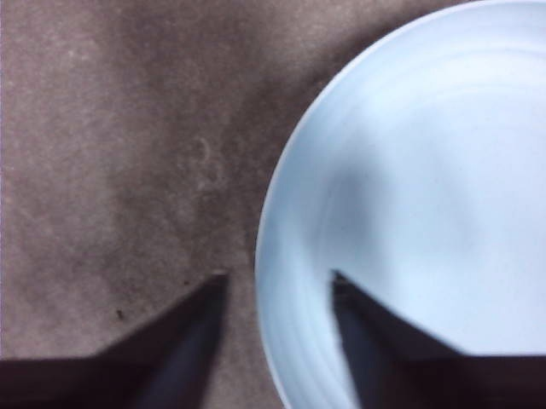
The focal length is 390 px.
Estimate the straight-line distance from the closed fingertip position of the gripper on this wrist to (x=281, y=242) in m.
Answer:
0.024

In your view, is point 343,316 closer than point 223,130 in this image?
Yes

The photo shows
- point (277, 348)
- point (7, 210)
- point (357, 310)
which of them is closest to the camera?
point (357, 310)

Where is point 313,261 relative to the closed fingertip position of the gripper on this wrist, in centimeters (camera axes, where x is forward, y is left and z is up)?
(2.7, -1.4, 0.4)

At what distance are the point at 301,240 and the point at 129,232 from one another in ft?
0.235

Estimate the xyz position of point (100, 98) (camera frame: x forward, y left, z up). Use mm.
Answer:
(164, 75, 45)

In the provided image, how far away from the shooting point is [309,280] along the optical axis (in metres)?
0.159

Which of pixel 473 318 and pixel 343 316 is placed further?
pixel 473 318

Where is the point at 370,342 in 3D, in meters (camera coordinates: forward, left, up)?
(0.095, -0.022, -0.034)

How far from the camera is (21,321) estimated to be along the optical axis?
15.9 cm

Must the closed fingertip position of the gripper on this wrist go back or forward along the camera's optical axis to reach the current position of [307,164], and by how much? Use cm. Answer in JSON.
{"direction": "forward", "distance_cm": 2.2}

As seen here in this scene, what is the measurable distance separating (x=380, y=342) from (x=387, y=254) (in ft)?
0.248

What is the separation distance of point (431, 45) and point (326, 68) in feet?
0.139

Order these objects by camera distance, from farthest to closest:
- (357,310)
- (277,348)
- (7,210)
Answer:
(7,210) → (277,348) → (357,310)

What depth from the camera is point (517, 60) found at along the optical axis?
0.535 ft

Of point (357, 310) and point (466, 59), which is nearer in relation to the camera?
point (357, 310)

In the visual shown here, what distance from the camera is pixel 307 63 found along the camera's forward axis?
165 millimetres

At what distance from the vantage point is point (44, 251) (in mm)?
160

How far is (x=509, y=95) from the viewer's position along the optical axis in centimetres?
16.4

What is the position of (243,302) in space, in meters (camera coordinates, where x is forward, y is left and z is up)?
(0.161, 0.015, -0.040)

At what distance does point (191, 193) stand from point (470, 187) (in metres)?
0.117

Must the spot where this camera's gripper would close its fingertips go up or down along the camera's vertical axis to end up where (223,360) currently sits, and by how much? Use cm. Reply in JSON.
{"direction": "down", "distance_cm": 3.7}

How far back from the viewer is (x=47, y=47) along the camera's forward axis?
0.539 ft

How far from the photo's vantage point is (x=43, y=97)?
0.163 meters

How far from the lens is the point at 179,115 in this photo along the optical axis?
0.538ft

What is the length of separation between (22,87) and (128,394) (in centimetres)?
15.1

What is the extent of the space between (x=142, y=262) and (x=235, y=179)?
0.052m
